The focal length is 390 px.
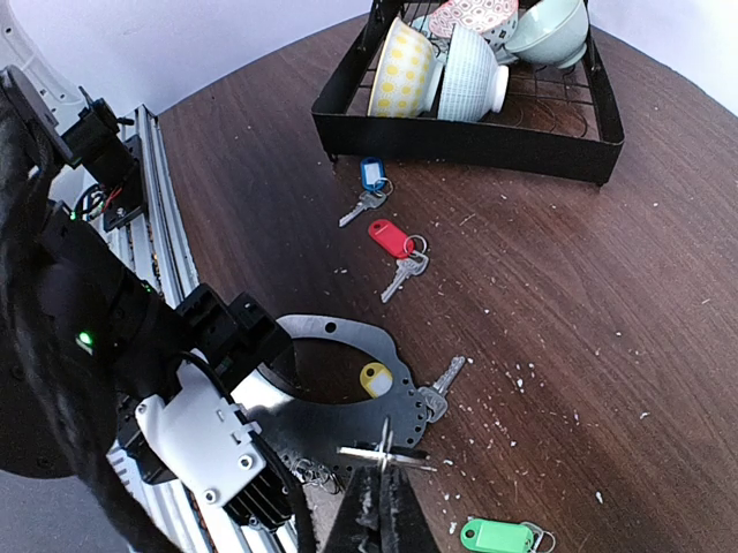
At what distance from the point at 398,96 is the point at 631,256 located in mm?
250

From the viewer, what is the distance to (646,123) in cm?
36.7

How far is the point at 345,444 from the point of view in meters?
0.26

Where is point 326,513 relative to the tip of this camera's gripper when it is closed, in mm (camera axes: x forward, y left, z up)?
(143, 34, -111)

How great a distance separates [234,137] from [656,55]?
25.20 inches

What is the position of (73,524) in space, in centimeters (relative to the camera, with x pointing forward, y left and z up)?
(23.8, 28.3, -23.7)

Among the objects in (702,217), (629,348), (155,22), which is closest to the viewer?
(629,348)

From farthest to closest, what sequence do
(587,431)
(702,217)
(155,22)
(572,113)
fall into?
1. (155,22)
2. (572,113)
3. (702,217)
4. (587,431)

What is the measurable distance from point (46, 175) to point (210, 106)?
1.573 ft

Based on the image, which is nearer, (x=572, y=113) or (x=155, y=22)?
(x=572, y=113)

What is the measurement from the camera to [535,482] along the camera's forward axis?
22.2cm

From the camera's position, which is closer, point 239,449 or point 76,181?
point 239,449

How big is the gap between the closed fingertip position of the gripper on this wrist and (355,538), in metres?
0.03

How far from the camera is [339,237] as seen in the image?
1.154ft

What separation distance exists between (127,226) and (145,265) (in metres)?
0.09

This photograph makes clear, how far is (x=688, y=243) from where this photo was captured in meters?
0.28

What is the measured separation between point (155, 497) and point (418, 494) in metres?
0.21

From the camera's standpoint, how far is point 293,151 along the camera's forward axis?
428mm

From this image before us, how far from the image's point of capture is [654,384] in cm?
23.6

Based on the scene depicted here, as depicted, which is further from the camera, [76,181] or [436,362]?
[76,181]

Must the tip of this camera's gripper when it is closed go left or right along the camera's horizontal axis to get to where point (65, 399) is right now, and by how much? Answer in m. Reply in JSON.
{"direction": "left", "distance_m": 0.092}

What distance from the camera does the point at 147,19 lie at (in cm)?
48.2

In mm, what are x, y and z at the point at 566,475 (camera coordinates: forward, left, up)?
(220, -131, -137)

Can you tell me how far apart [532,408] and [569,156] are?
20.7 cm

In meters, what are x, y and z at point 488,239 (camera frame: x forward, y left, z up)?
(0.325, -0.097, 0.029)

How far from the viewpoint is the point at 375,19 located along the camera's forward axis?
43.8 centimetres

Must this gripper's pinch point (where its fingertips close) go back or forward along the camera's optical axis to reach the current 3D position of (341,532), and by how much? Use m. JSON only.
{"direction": "back", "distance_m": 0.029}
